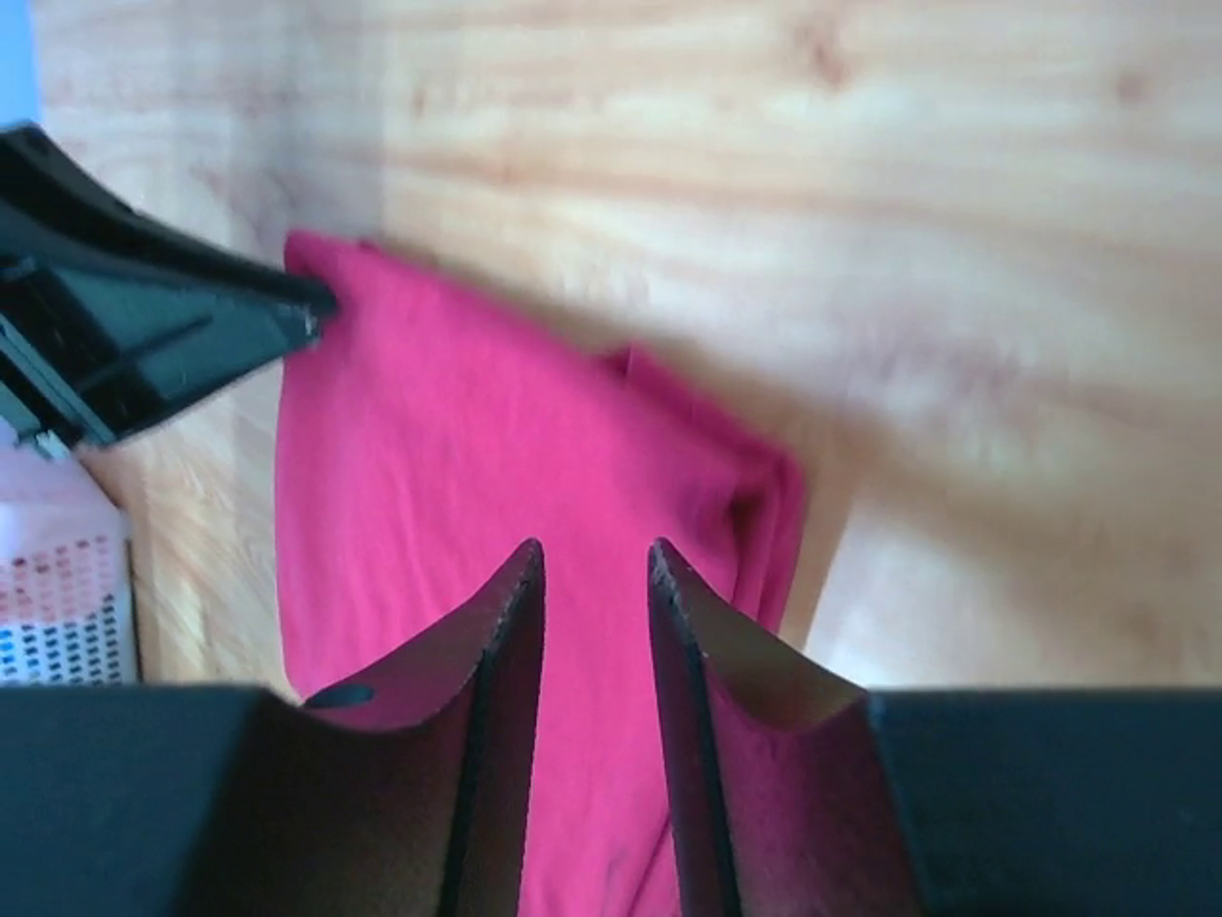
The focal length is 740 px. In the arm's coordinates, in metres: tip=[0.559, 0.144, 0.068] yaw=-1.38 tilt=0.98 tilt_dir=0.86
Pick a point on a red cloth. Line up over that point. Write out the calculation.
Red cloth: at (447, 434)
Where the gripper would land: (687, 529)
Offset right in the image ~ -0.097 m
Offset up in the image ~ 0.013 m
Image right, in the arm's axes = (cos(yaw), sin(yaw)) = (cos(-1.38), sin(-1.38)) = (0.190, -0.982)
Image up, in the arm's axes = (-sin(yaw), cos(yaw)) = (0.982, 0.190)
Move = offset right * image right + offset up * image up = -0.097 * (0.190, -0.982) + 0.013 * (0.982, 0.190) = (-0.006, 0.098) m
New position = tip + move = (0.559, 0.144) + (-0.006, 0.098) = (0.553, 0.242) m
Length of the move = sqrt((-0.006)**2 + 0.098**2) = 0.098 m
Lined up before moving (within 0.02 m)? 0.098 >= 0.02, so no
